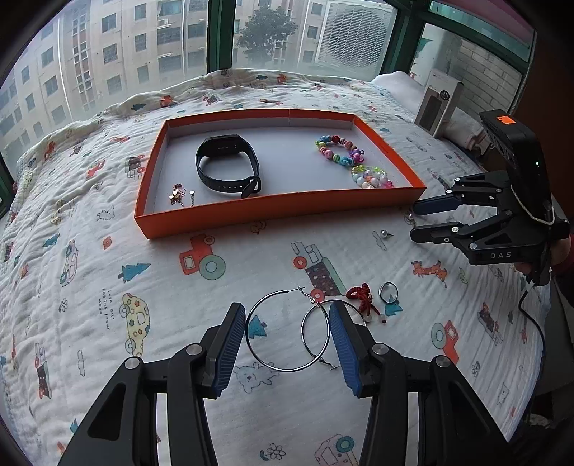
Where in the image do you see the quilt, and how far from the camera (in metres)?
(108, 287), 0.139 metres

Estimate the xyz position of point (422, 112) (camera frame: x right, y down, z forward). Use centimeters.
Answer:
(33.9, -34.7, 40.0)

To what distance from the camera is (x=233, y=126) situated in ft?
0.922

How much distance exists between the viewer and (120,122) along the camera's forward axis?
27.7 cm

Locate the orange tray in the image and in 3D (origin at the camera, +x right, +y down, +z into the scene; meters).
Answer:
(273, 208), at (-0.012, -0.035, 0.183)

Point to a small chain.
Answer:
(179,195)

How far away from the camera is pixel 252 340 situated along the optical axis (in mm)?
138

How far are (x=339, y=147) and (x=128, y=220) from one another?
11.12 inches

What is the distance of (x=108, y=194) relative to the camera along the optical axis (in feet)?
0.635

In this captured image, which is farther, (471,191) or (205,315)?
(471,191)

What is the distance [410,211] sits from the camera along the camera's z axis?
232mm

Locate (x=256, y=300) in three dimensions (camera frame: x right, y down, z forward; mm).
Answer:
(-22, 37, 154)

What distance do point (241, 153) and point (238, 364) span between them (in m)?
0.229

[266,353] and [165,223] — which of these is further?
[165,223]

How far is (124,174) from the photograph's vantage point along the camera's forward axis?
21.3 cm

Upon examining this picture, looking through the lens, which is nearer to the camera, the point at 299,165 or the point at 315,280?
the point at 315,280

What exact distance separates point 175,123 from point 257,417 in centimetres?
34.5

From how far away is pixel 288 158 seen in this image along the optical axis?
0.252 meters

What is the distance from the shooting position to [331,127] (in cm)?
32.1

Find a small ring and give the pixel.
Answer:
(388,292)

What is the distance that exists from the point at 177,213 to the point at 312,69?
610mm

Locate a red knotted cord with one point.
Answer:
(363, 296)
